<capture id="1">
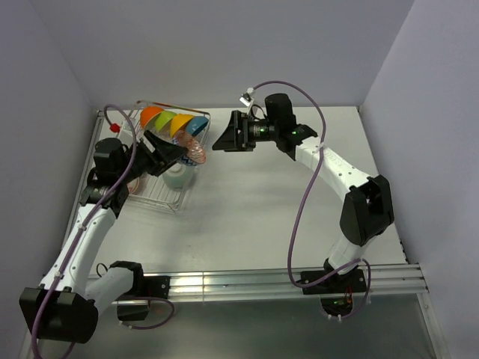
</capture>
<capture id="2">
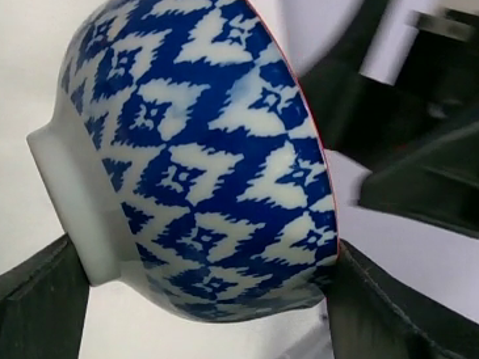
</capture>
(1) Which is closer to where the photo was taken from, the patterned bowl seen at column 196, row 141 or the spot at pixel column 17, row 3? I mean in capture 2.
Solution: The patterned bowl seen at column 196, row 141
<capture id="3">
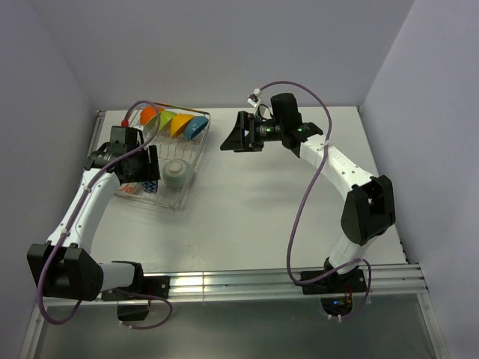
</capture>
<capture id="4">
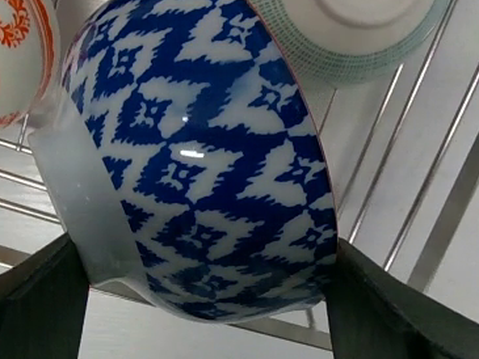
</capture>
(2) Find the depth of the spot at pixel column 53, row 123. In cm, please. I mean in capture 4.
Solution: Approx. 13.5 cm
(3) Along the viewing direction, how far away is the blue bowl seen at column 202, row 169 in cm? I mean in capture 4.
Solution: Approx. 11.4 cm
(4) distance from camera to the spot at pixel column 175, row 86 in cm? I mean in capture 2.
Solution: Approx. 11.4 cm
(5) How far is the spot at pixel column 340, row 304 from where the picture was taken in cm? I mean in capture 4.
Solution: Approx. 12.3 cm
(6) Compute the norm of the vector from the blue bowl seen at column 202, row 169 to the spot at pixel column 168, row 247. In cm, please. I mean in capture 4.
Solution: Approx. 2.2 cm
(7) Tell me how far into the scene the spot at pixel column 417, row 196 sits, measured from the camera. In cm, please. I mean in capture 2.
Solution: Approx. 22.6 cm
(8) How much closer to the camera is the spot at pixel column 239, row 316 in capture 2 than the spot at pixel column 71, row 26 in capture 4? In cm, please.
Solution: 13.8 cm
